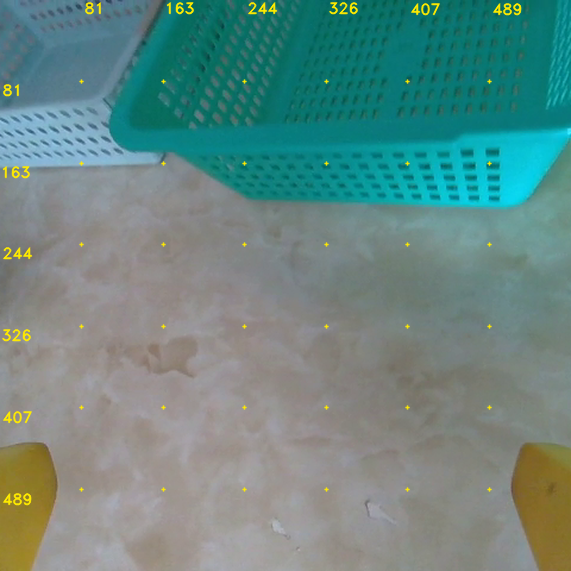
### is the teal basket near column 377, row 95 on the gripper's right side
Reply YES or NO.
YES

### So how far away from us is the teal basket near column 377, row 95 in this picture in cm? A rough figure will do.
About 34cm

